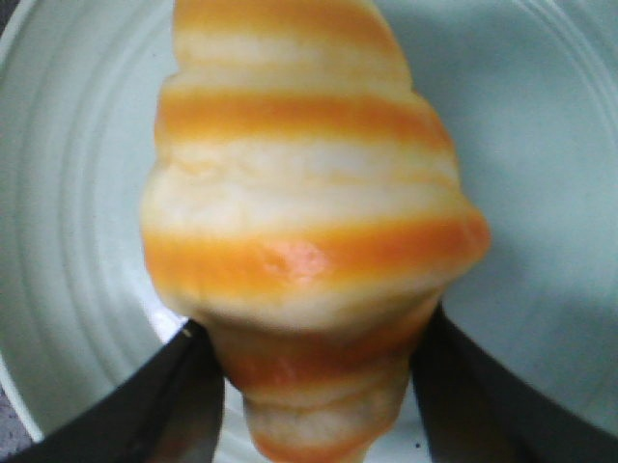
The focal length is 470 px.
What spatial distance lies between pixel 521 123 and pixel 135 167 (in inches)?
4.45

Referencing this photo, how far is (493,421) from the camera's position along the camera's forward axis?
70 mm

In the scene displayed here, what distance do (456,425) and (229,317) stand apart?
4.8 centimetres

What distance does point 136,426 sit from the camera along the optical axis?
0.231 ft

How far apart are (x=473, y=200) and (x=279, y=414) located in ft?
0.264

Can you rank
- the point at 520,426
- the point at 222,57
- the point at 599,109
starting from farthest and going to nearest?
the point at 599,109, the point at 222,57, the point at 520,426

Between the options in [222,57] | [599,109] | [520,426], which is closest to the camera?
[520,426]

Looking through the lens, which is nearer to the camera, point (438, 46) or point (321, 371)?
point (321, 371)

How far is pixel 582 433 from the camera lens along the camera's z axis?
0.066m

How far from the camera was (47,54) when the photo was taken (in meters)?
0.128

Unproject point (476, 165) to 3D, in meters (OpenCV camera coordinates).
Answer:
(0.050, -0.016, 0.139)

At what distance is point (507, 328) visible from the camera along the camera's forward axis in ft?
0.452

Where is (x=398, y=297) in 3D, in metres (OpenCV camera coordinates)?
(0.019, 0.016, 0.097)

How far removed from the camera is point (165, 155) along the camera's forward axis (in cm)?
10.3

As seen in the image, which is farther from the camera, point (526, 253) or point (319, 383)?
point (526, 253)

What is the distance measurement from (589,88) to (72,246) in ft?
0.498

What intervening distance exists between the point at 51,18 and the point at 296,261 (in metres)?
0.094

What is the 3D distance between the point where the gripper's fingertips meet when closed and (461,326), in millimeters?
47

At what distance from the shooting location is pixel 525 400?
0.075 meters

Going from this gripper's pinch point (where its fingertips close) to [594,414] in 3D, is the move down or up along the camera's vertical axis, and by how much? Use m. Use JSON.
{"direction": "down", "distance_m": 0.022}

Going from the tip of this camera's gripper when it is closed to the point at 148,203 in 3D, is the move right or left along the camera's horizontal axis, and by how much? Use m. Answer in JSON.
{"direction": "left", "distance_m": 0.038}

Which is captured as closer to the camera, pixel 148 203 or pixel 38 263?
pixel 148 203

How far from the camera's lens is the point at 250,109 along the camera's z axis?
9.6cm

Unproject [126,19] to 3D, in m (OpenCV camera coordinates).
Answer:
(-0.050, -0.056, 0.134)

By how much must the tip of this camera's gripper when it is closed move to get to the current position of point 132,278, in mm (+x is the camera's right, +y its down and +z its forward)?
(-54, -15, 25)

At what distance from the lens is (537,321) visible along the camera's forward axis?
13.6 cm

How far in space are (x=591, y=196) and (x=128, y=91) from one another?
135mm
